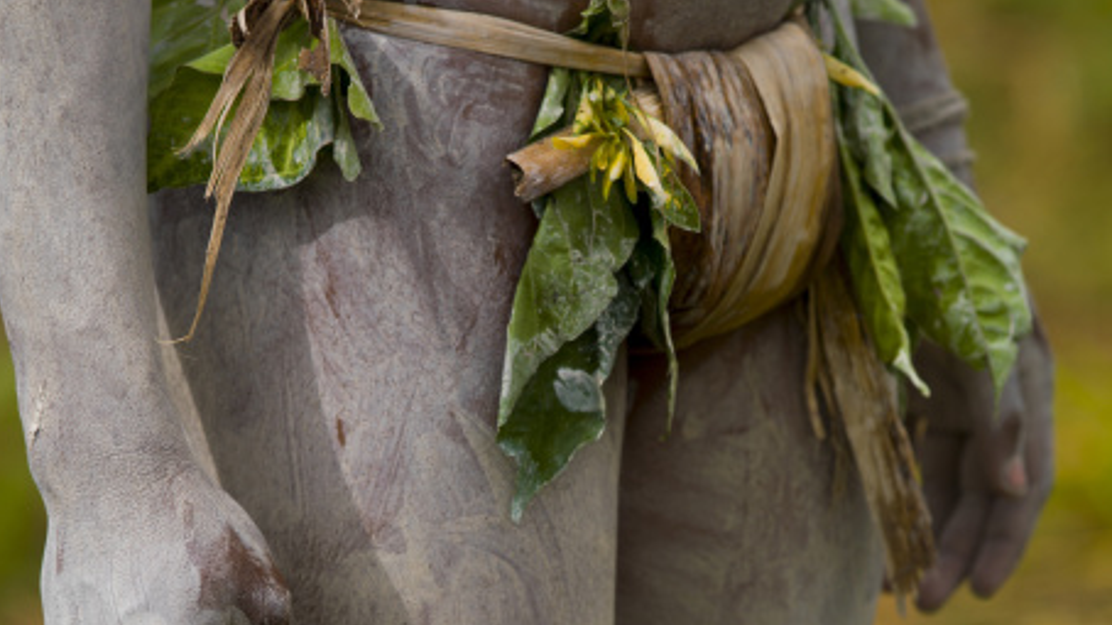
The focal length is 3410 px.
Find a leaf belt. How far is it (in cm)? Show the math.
Position in the image: (687, 212)
Endpoints: (172, 57), (1017, 329)
Span in the image = sqrt((1017 - 172)^2 + (329 - 57)^2) = 888 px
Actual span ≈ 38.9 cm
Depth = focal length * actual span / span in the image = 3410 * 38.9 / 888 = 149.4 cm
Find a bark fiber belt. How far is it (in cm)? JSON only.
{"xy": [740, 212], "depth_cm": 149.7}
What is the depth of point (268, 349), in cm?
144.8
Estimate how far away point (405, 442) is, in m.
1.439
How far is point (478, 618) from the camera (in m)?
1.451
